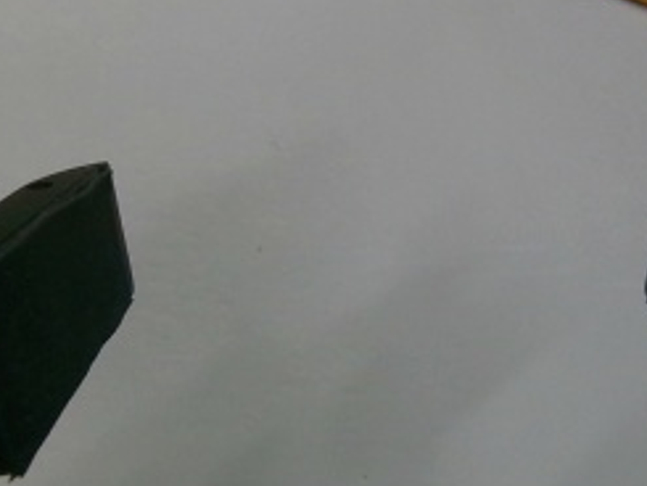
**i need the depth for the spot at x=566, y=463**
Somewhere near 15.1 centimetres.

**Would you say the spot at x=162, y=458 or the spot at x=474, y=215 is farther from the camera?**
The spot at x=474, y=215, I'd say.

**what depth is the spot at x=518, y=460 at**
15.1 centimetres from the camera.

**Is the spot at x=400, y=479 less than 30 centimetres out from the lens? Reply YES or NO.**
YES

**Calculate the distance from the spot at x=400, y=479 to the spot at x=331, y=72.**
approx 15.3 centimetres

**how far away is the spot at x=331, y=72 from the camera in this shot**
It's about 22.9 centimetres away.

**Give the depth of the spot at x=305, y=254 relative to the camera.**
Maybe 18.5 centimetres.

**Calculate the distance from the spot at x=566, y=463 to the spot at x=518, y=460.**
1.3 centimetres or so.

